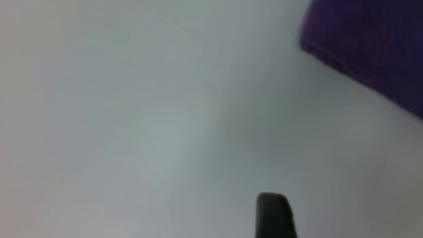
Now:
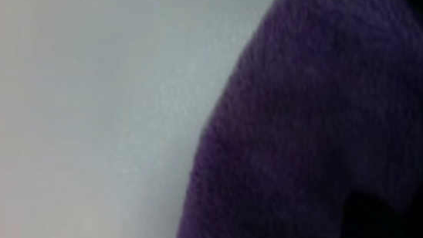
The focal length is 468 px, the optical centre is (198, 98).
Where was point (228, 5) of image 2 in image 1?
out of view
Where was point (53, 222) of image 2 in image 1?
[229, 54]
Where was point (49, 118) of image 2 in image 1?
out of view
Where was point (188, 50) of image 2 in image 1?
out of view
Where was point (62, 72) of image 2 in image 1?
out of view
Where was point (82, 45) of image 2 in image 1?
out of view
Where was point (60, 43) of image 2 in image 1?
out of view
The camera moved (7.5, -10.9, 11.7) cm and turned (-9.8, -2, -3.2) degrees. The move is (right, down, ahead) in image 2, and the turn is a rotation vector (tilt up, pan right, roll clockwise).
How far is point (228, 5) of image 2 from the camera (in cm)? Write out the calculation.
Same point in image 1: out of view, so can't triangulate
Depth ≈ 12.9 cm
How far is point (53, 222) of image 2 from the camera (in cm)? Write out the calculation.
Same point in image 1: (229, 54)
Lens distortion: small
With the camera's turn undone = (229, 54) rotated by (9.8, 2, 3.2) degrees = (251, -27)
Shift in y = -27 − 222 = -249 px
Pixels from centre = -27 − 98 = -125 px
Depth = (focal length × move down − pixels from centre × move ahead) ÷ shift = (468 × (-10.9) − (-125) × 11.7) ÷ (-249) = (-5101.2 − (-1462.5)) ÷ (-249) = -3638.7 ÷ (-249) = 14.6 cm
